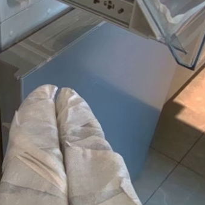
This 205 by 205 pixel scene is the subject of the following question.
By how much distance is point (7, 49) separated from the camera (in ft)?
1.837

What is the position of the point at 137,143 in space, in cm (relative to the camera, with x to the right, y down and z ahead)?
(9.2, 11.6, 117.5)

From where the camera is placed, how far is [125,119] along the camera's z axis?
3.154 feet

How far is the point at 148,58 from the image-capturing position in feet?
2.953

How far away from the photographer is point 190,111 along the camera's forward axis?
5.756 ft

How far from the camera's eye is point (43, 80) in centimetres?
55.0

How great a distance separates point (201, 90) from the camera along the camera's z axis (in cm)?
186.6

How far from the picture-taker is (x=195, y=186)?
4.745 feet

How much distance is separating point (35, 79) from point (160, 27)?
0.174 metres

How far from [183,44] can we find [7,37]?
23.6 cm

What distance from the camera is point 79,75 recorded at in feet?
2.101

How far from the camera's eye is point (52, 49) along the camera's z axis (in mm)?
558

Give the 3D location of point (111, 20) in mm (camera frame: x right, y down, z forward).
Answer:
(7, -98, 489)

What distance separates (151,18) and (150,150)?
1.130 metres

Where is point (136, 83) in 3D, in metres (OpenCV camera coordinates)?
(0.067, -0.043, 0.903)
